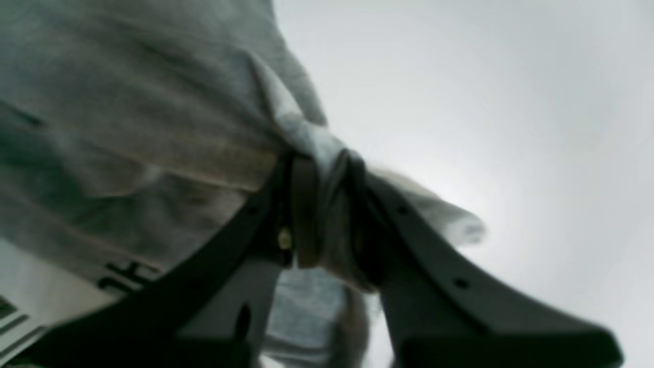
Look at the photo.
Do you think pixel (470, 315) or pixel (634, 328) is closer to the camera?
pixel (470, 315)
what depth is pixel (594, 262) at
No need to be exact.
203 mm
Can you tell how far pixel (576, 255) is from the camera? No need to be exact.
201 mm
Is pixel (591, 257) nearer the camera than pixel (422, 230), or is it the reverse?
pixel (422, 230)
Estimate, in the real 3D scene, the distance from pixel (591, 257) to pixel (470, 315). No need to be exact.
229 mm
